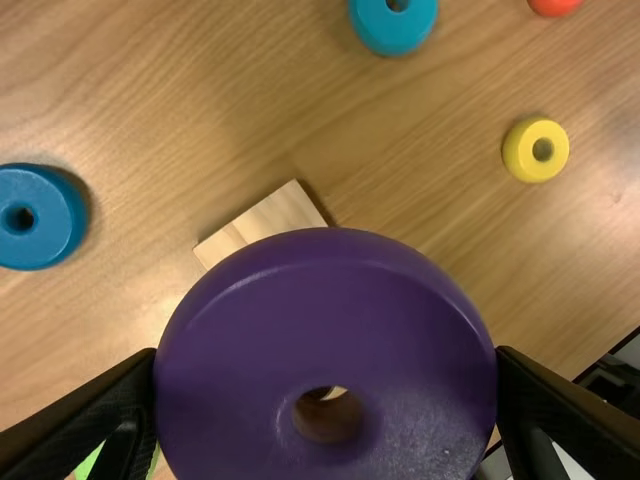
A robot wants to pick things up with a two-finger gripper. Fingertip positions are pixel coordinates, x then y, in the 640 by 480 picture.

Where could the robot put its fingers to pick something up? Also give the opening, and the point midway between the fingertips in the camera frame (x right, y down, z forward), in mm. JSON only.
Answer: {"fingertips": [[526, 105], [530, 195]], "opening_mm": 69, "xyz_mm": [160, -68, 304]}

